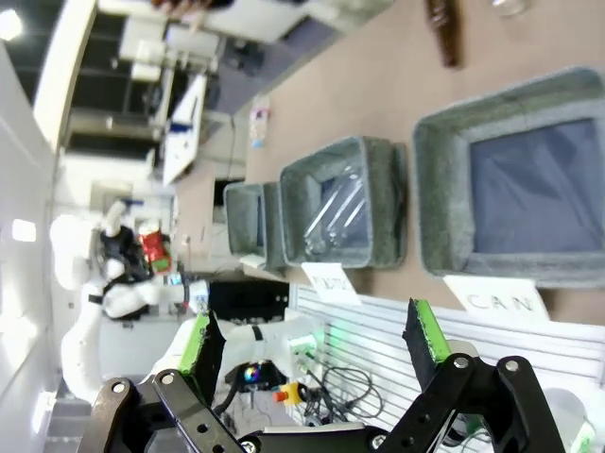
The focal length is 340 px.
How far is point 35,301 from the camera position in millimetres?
3610

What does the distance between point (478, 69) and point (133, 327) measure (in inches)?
217.80

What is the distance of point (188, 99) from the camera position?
7.261 feet

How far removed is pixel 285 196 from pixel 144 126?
6.128 meters

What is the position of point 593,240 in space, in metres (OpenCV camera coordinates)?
(0.344, 0.007, 0.305)

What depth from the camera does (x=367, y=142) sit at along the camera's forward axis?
1.780ft

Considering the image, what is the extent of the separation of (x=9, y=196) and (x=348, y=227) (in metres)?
3.776

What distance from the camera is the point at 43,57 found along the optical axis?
12.551ft

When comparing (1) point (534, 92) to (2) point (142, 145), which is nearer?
(1) point (534, 92)

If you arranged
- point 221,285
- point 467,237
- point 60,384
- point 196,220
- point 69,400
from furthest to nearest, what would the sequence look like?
1. point 60,384
2. point 69,400
3. point 196,220
4. point 221,285
5. point 467,237

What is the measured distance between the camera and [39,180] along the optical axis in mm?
3880

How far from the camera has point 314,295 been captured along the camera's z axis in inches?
41.88

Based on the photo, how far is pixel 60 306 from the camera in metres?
4.651

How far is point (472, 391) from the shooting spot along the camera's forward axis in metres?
0.091

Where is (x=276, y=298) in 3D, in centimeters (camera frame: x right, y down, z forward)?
(-16.3, 40.6, 214.3)

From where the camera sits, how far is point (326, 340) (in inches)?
39.51

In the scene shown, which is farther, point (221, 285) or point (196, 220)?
point (196, 220)

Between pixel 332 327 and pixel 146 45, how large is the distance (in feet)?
13.612

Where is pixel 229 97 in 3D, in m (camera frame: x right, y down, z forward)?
(-0.943, -1.759, 4.159)

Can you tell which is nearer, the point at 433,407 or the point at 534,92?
the point at 433,407

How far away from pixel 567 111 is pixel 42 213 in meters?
5.700

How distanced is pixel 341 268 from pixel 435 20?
46.1cm

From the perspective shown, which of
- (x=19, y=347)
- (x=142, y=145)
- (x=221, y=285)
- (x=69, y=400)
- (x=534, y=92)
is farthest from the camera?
(x=142, y=145)
